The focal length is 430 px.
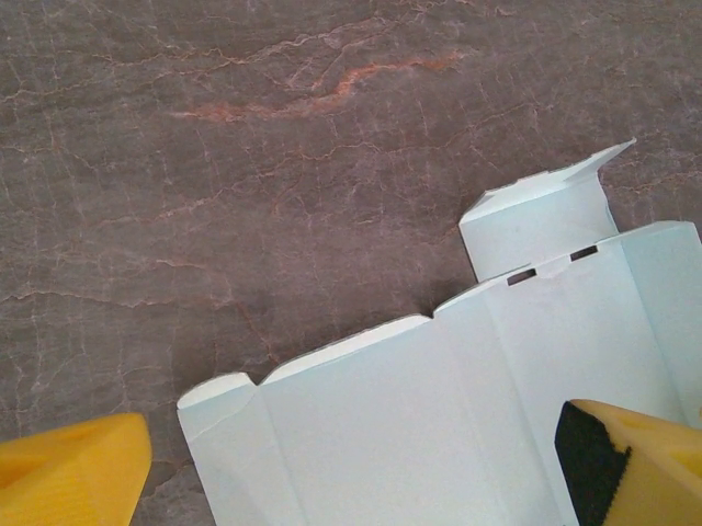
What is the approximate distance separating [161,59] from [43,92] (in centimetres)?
6.0

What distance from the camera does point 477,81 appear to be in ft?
0.897

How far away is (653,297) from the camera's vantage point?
11.02 inches

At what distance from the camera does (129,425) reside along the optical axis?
8.6 cm

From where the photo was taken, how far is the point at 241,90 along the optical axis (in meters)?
0.238

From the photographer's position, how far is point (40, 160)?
0.693ft

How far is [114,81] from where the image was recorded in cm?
22.3

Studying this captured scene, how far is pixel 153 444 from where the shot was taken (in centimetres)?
21.0

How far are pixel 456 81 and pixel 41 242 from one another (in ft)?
0.818

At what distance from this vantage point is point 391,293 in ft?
0.805

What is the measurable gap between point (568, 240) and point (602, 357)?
0.254 ft

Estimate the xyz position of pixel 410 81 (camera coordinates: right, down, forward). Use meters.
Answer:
(0.040, -0.111, 0.262)

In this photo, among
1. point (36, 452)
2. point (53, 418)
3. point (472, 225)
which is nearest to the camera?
point (36, 452)

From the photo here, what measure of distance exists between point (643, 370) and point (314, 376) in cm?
21.6

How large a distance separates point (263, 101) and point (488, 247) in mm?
157

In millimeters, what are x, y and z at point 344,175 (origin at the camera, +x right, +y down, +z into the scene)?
(0, -50, 246)

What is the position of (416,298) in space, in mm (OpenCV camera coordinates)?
(41, 20, 248)

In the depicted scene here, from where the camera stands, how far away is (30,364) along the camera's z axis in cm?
20.1

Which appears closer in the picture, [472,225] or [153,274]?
[153,274]

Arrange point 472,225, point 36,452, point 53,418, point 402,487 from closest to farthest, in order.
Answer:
point 36,452 < point 53,418 < point 402,487 < point 472,225

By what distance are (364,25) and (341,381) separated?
0.210 meters

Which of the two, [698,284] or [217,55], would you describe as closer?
[217,55]

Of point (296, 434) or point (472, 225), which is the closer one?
point (296, 434)
